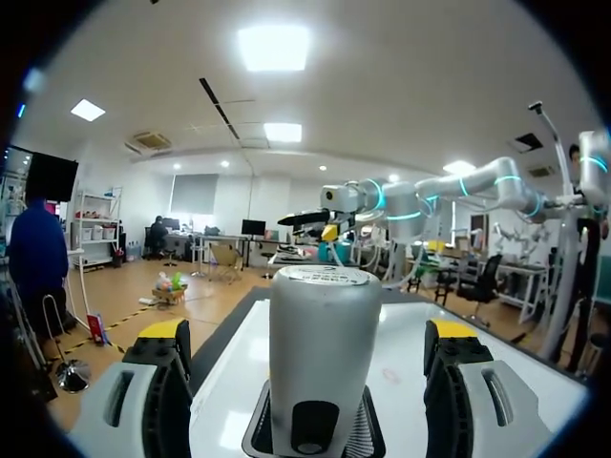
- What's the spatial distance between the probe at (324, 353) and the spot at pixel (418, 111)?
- Around 2.88 metres.
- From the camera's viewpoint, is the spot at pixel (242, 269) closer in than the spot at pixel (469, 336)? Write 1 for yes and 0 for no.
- 0
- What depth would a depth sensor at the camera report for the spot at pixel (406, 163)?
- Around 3.81 metres.
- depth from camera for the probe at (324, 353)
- Around 0.06 metres.
